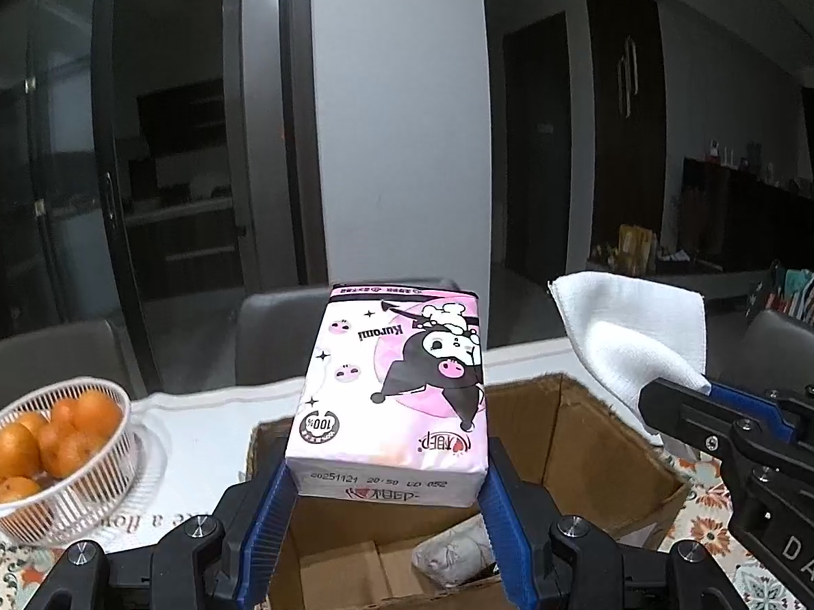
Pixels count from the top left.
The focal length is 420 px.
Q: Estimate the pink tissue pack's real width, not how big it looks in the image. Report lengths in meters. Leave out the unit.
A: 0.047
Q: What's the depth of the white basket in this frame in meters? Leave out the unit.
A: 0.322
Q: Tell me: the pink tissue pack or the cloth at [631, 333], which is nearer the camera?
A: pink tissue pack
